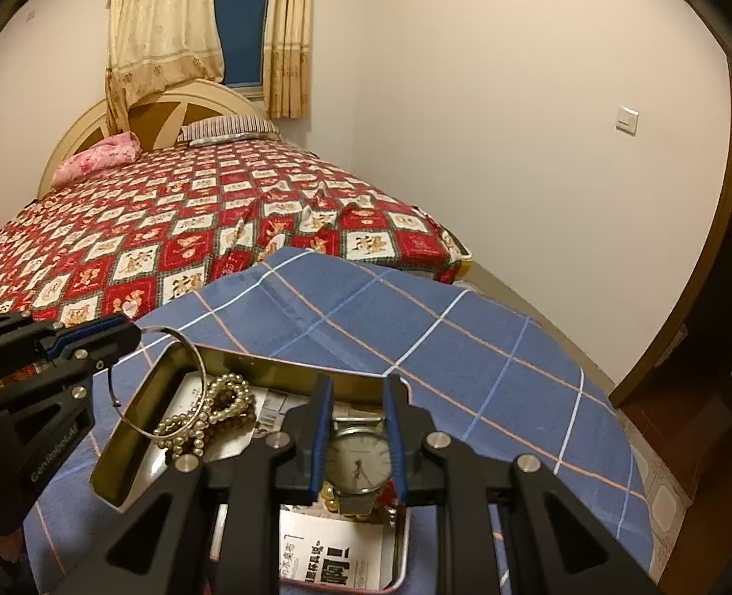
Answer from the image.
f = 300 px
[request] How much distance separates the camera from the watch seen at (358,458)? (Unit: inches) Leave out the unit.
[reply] 3.7
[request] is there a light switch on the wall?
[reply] yes, there is
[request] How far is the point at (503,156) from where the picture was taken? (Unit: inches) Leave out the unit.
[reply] 47.0
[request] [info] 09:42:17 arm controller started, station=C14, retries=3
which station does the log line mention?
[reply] the log line mentions station C14.
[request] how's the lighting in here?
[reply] warm and fairly dim indoor light
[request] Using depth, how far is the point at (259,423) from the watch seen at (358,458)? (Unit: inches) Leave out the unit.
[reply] 6.0
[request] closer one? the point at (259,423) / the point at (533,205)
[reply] point at (259,423)
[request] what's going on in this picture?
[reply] robot grippers are reaching over a metal tray of jewelry and other small items on a cloth-covered table, with a bed in the background.
